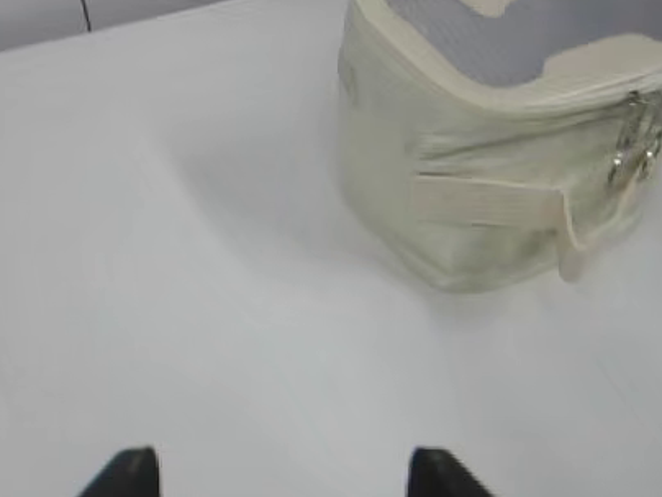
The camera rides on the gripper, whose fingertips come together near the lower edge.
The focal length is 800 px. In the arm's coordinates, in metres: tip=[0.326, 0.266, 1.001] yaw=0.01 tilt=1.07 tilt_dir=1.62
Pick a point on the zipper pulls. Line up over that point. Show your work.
Zipper pulls: at (630, 132)
Spot straight below the gripper: below the picture
Error right in the picture ≈ 0.165 m
Error up in the picture ≈ 0.261 m
Picture right, in the arm's axes = (cos(yaw), sin(yaw)) = (cos(0.01), sin(0.01)) = (1.000, 0.010)
Picture up, in the arm's axes = (-sin(yaw), cos(yaw)) = (-0.010, 1.000)
Move = error right × picture right + error up × picture up = 0.165 × (1.000, 0.010) + 0.261 × (-0.010, 1.000) = (0.162, 0.263) m
New position = tip + move = (0.326, 0.266) + (0.162, 0.263) = (0.488, 0.529) m
Distance to move = √(0.162² + 0.263²) = 0.309 m
Already lined up (within 0.02 m)? 0.309 ≥ 0.02, so no
